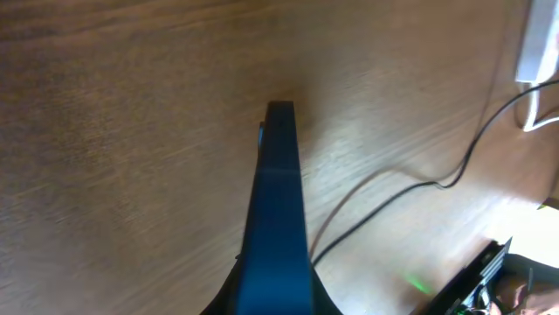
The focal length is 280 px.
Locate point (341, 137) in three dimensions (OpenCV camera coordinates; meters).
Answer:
(0.050, -0.017, 0.230)

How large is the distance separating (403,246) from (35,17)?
379 mm

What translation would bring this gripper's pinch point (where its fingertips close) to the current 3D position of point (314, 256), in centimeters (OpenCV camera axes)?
(3.2, 5.5, 16.0)

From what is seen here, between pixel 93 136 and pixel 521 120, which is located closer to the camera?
pixel 93 136

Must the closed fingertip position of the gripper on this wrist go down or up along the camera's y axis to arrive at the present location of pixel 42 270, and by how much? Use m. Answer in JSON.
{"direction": "down", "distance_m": 0.022}

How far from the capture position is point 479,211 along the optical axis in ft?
1.511

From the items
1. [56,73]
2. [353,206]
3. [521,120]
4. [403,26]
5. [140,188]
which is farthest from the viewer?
[521,120]

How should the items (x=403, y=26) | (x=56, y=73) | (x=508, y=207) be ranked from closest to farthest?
(x=56, y=73) → (x=403, y=26) → (x=508, y=207)

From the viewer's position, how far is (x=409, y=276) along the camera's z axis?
1.259 ft

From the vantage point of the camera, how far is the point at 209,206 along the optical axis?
0.181 meters

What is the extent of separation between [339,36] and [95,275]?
21.2 centimetres

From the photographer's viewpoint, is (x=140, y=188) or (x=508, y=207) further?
(x=508, y=207)

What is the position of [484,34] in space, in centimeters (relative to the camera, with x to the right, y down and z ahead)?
(22.4, -13.5, 30.7)

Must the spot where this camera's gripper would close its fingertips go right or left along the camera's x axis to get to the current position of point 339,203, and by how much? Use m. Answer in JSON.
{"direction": "right", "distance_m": 0.054}

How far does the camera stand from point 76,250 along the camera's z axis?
0.478ft

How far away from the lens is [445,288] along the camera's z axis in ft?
1.577

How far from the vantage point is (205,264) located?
193 millimetres

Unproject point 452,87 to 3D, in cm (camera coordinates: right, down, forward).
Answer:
(18.6, -7.6, 30.1)

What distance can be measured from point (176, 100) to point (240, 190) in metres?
0.072

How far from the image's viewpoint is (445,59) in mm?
280

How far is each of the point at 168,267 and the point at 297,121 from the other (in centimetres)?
12.8

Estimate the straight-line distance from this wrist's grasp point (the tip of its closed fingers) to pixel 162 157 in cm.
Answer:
9.5

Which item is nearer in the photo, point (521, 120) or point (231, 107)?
point (231, 107)

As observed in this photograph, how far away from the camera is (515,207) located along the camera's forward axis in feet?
1.900

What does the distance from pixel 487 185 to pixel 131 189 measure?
1.671 feet

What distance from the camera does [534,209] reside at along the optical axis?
68.2 centimetres
